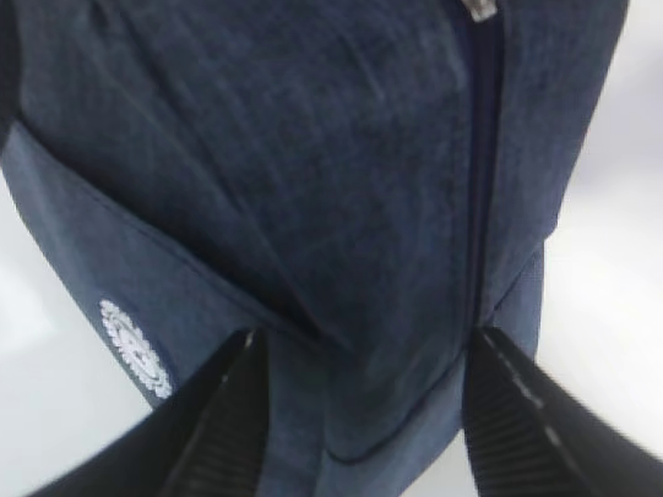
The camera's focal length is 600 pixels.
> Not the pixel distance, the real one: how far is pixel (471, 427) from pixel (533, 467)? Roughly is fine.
3 cm.
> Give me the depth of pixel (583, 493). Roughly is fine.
7 cm.
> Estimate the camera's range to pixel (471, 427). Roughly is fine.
11 cm.
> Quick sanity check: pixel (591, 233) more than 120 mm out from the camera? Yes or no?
Yes.
